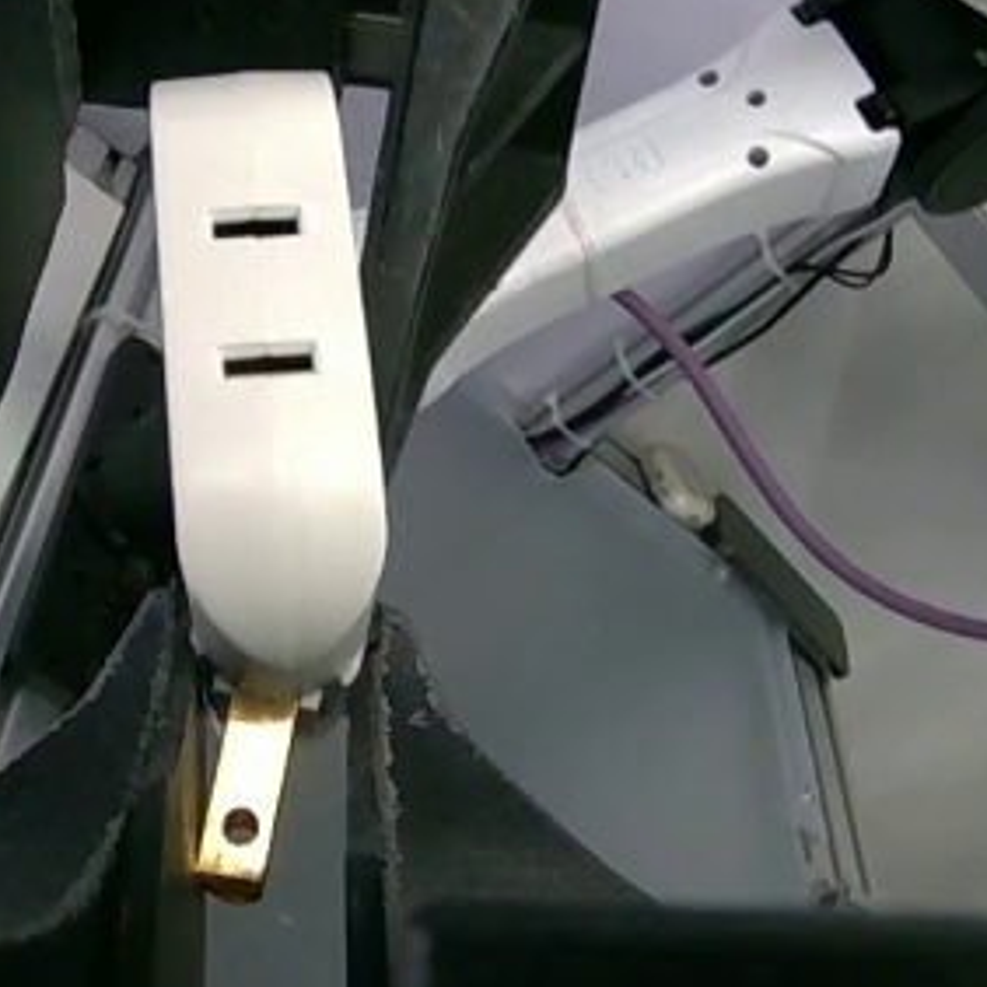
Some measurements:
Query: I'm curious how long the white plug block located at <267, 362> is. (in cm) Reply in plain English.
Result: The real-world length of the white plug block located at <267, 362> comes to approximately 5.4 centimetres.
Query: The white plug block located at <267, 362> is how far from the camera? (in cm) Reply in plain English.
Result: The camera's distance to the white plug block located at <267, 362> comes out to 10.9 centimetres.
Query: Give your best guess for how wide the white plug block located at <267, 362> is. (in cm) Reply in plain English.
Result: The width of the white plug block located at <267, 362> is 1.6 centimetres.
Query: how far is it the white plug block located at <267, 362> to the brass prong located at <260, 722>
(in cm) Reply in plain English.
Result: A string stretched from the white plug block located at <267, 362> to the brass prong located at <260, 722> would measure 2.8 centimetres.
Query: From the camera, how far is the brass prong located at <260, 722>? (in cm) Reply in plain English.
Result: Along the camera's viewing axis, the brass prong located at <260, 722> is 10.7 centimetres out.
